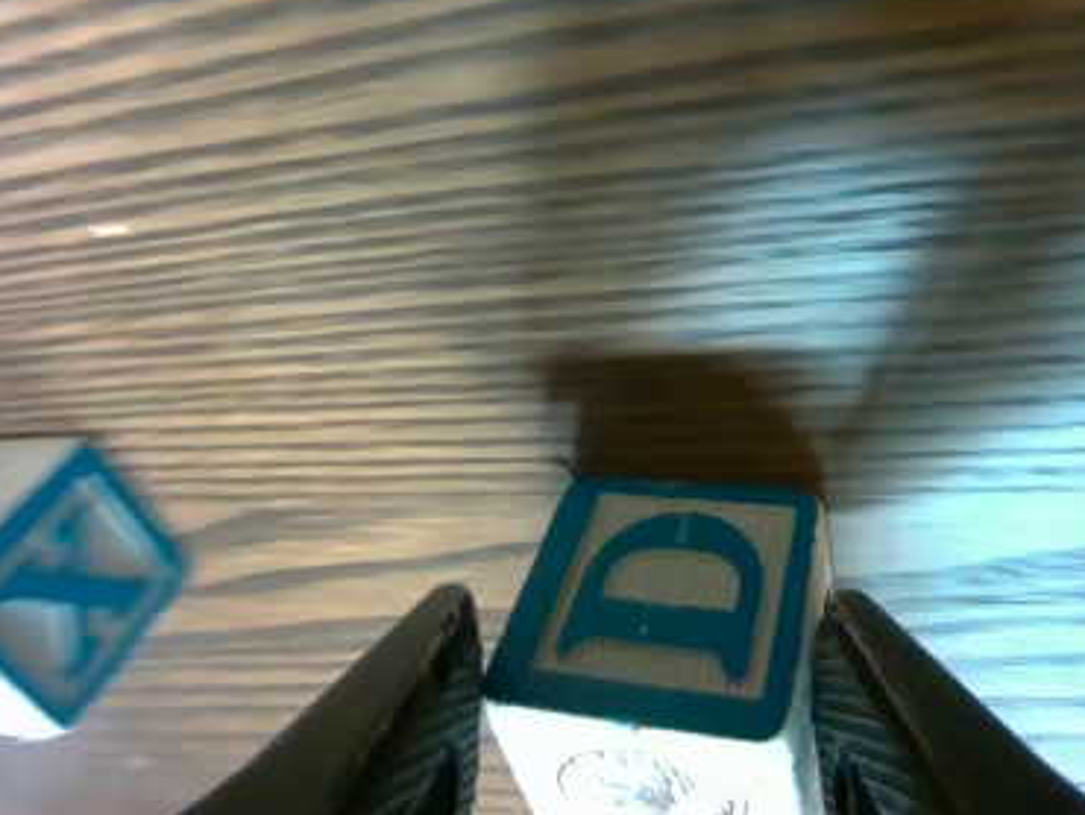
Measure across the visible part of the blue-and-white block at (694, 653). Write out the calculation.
Actual size: about 3.0 cm
Edges: (498, 648), (805, 656)
Size in pixels = sqrt((805 - 498)^2 + (656 - 648)^2) = 307 px
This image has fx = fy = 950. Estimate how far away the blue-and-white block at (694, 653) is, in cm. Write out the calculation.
Distance from the camera = focal length * actual size / size in pixels = 950 * 3.0 / 307 = 9.3 cm
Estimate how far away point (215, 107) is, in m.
0.094
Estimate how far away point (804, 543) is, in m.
0.097
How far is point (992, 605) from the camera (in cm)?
10.8
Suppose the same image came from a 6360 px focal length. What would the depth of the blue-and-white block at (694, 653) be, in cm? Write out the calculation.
Distance from the camera = focal length * actual size / size in pixels = 6360 * 3.0 / 307 = 62.1 cm
